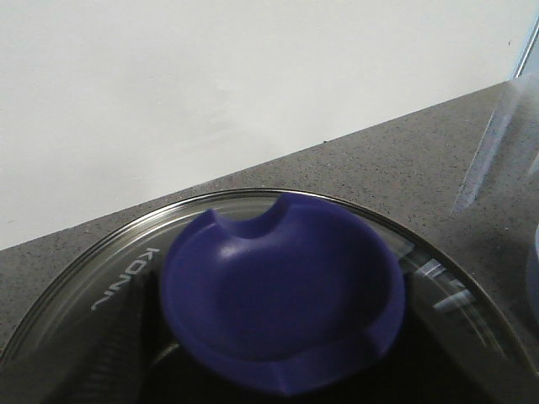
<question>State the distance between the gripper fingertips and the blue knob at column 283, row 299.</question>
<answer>0.6 cm.</answer>
